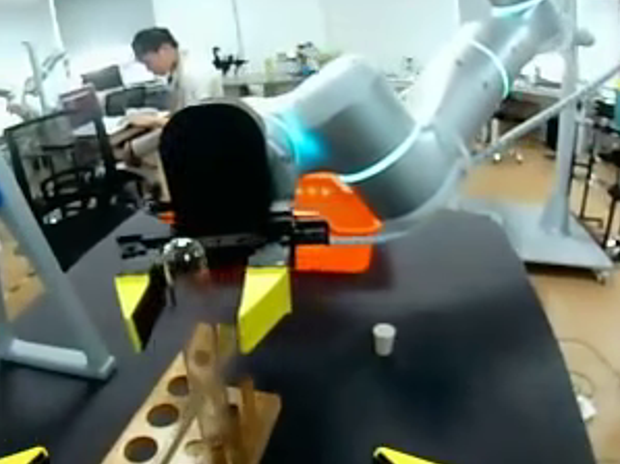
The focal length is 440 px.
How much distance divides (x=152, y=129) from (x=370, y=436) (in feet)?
8.190

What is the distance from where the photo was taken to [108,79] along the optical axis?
5236mm

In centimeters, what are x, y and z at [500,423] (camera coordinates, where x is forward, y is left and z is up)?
(34.5, -18.1, -16.1)

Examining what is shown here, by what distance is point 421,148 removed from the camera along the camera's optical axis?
40.4 centimetres

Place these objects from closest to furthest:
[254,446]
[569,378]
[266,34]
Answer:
[254,446] → [569,378] → [266,34]

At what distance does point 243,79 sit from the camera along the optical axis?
4.079 metres

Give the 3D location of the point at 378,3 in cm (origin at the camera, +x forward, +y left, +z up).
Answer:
(457.4, -90.8, 263.2)

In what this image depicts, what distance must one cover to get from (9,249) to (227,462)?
3125mm

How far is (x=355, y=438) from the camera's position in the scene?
0.338m

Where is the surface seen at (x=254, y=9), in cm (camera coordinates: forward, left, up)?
(477.7, 52.4, 268.1)

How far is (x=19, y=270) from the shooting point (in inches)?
89.57

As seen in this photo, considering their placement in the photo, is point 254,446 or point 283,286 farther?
point 254,446

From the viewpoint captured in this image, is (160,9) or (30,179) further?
(160,9)

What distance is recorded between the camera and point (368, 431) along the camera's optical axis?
1.128 ft

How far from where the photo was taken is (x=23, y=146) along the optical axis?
1.460 m

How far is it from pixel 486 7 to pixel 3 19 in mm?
5965

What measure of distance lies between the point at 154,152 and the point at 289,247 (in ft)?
8.150

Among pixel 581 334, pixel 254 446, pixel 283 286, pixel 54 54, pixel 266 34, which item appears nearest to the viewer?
pixel 283 286

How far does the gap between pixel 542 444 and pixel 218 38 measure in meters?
5.531

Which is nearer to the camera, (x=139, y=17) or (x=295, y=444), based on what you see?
(x=295, y=444)

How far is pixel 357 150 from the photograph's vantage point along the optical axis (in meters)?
0.391

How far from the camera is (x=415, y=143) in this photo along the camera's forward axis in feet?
1.316

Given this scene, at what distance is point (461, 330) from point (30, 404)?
474 mm
